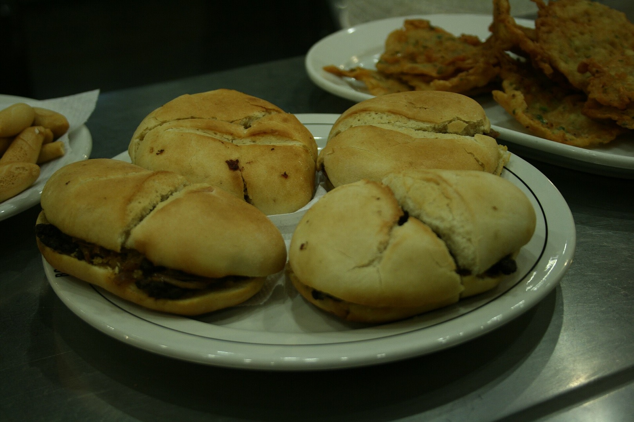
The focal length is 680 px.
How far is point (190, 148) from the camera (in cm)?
37.8
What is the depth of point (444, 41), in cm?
56.4
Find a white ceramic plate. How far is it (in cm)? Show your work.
Pixel: (320, 331)
Edges: (84, 319), (567, 266)
Size in pixels = √((567 − 84)² + (319 − 266)²) = 486 px
Real size ≈ 21.7 cm
Distance from the camera = focal length × real size / size in pixels = 680 × 21.7 / 486 = 30.4 cm
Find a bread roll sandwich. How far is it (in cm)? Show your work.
Pixel: (155, 236)
Edges: (43, 208), (281, 269)
Size in pixels = √((281 − 43)² + (269 − 208)²) = 246 px
Real size ≈ 11.5 cm
Distance from the camera = focal length × real size / size in pixels = 680 × 11.5 / 246 = 31.8 cm
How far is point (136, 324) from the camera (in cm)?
30.5
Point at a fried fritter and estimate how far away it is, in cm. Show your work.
Pixel: (428, 62)
Edges: (324, 67), (495, 58)
Size in pixels = √((495 − 324)² + (67 − 58)²) = 171 px
Real size ≈ 13.5 cm
Distance from the camera = focal length × real size / size in pixels = 680 × 13.5 / 171 = 53.7 cm
